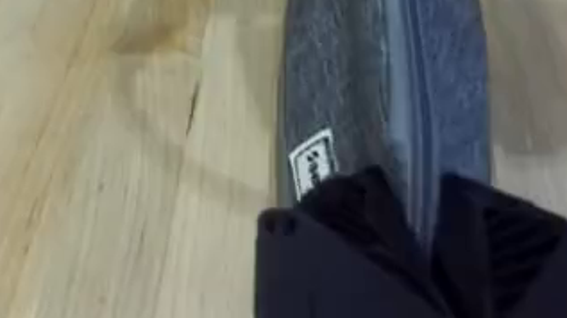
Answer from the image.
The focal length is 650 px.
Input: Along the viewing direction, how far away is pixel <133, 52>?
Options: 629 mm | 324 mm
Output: 324 mm
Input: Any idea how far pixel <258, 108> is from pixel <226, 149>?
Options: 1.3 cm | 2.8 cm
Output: 2.8 cm
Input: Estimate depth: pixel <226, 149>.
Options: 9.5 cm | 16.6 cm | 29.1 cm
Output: 29.1 cm
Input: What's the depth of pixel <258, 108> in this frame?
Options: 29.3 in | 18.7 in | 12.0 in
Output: 12.0 in
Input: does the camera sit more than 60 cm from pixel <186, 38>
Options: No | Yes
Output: No
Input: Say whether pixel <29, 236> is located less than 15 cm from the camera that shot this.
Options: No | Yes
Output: No
